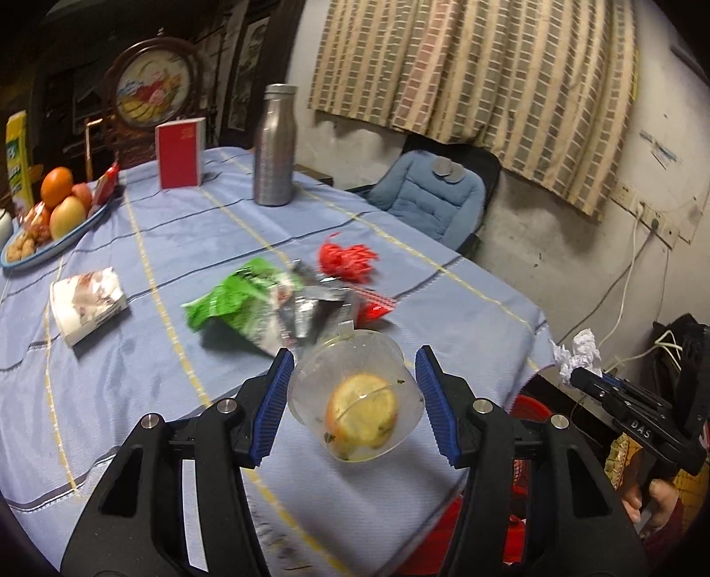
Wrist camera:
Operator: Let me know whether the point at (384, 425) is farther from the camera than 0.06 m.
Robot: Yes.
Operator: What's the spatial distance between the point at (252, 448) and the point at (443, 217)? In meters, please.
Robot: ~1.073 m
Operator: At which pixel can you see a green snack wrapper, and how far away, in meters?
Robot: (231, 297), 0.189 m
